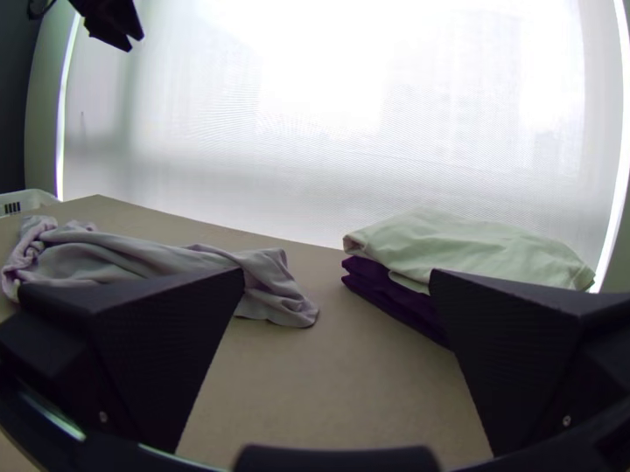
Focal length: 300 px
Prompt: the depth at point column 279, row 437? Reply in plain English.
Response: Measured from the camera, point column 279, row 437 is 190 mm away.

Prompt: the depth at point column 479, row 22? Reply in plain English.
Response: Measured from the camera, point column 479, row 22 is 436 mm away.

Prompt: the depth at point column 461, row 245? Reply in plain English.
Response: Measured from the camera, point column 461, row 245 is 320 mm away.

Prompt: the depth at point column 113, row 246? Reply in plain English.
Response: Measured from the camera, point column 113, row 246 is 327 mm away.

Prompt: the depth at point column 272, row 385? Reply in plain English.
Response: Measured from the camera, point column 272, row 385 is 245 mm away.

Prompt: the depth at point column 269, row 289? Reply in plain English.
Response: Measured from the camera, point column 269, row 289 is 349 mm away.

